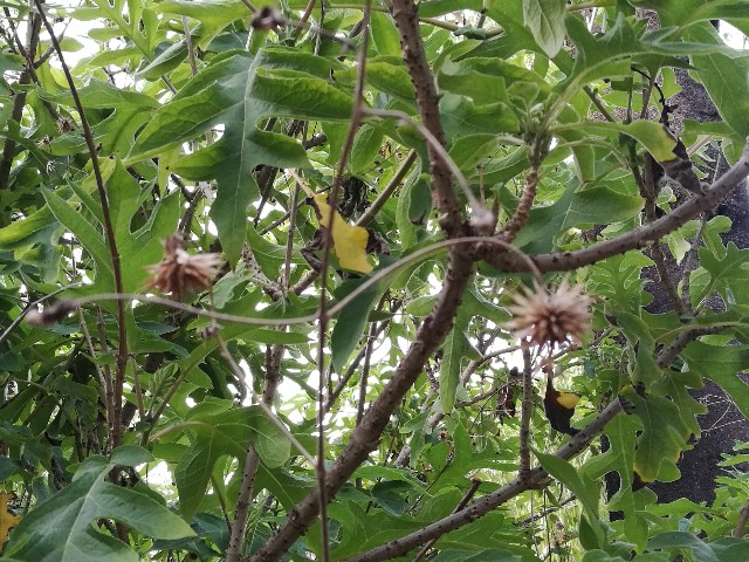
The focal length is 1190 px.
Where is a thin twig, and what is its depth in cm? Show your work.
Pixel: (311, 317)
Edges: (73, 307), (526, 254)
Apparent span = sqrt((526 - 73)^2 + (307 - 254)^2) = 456 px
True span ≈ 16.6 cm
Depth = focal length * true span / apparent span = 1190 * 16.6 / 456 = 43.3 cm
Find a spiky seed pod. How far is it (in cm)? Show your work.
Pixel: (550, 314)
Edges: (506, 324), (589, 312)
Apparent span = sqrt((589 - 506)^2 + (324 - 312)^2) = 84 px
True span ≈ 2.8 cm
Depth = focal length * true span / apparent span = 1190 * 2.8 / 84 = 39.7 cm
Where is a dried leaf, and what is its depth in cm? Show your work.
Pixel: (345, 238)
Edges: (316, 196), (368, 272)
Apparent span = sqrt((368 - 316)^2 + (272 - 196)^2) = 92 px
True span ≈ 4.1 cm
Depth = focal length * true span / apparent span = 1190 * 4.1 / 92 = 53.0 cm
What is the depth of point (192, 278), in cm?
42.0
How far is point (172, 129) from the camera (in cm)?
54.2
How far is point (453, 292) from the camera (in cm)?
48.5
